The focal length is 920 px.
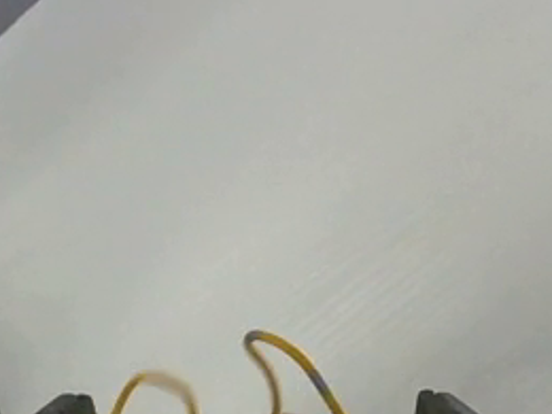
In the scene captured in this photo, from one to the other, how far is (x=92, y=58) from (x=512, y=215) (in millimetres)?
256

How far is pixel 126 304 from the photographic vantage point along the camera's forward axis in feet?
1.369

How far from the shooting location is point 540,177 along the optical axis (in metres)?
0.343

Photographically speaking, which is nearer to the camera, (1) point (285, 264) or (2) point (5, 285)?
(1) point (285, 264)

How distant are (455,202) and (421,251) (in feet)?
0.075

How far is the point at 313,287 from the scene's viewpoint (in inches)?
14.61

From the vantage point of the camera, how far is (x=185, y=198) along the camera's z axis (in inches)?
16.78

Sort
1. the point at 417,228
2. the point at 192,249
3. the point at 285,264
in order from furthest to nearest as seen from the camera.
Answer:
the point at 192,249 → the point at 285,264 → the point at 417,228

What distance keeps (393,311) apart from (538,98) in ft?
0.322

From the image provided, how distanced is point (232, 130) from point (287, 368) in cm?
12.2

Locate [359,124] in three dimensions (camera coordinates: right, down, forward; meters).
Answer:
(0.035, -0.034, 0.394)

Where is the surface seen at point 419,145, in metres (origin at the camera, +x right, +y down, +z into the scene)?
(0.058, -0.024, 0.376)

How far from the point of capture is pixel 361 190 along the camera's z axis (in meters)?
0.380

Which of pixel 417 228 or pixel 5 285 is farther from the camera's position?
pixel 5 285

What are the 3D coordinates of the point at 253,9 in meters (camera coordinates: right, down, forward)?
(-0.011, -0.094, 0.454)

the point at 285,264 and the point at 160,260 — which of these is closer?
the point at 285,264

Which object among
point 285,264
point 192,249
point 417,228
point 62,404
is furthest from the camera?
point 192,249

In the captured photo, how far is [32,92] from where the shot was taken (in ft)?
1.688

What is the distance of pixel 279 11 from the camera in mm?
446

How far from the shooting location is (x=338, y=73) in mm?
412

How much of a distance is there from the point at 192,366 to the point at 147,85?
0.511 feet

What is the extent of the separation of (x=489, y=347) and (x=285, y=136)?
0.454 feet

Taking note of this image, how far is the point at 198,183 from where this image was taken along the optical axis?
0.426 m
